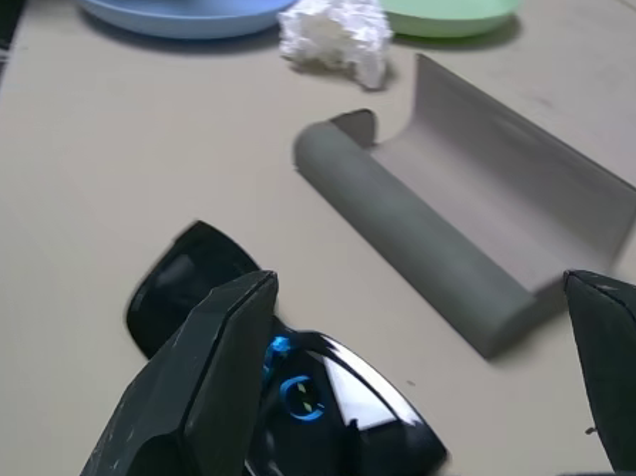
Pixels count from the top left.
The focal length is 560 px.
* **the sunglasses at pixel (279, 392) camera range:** 19 cm
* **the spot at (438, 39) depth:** 47 cm
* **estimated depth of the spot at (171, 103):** 34 cm
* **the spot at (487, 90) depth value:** 40 cm
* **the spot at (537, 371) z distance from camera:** 21 cm
